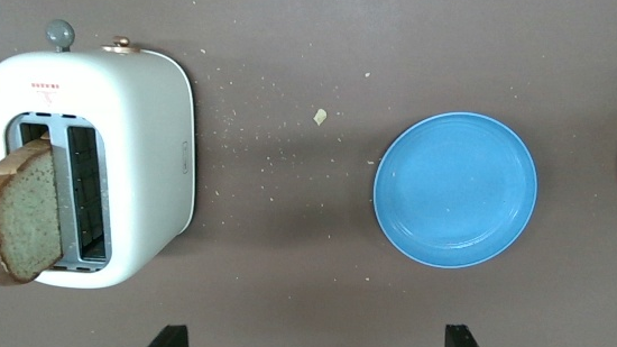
Looking through the camera, which side of the toaster @ (130, 177) does the slice @ (24, 219) sit on, left or right?
left
If you stuck a marker halfway between the toaster @ (130, 177) and the slice @ (24, 219), which side of the marker would the toaster @ (130, 177) be on, left or right?
right
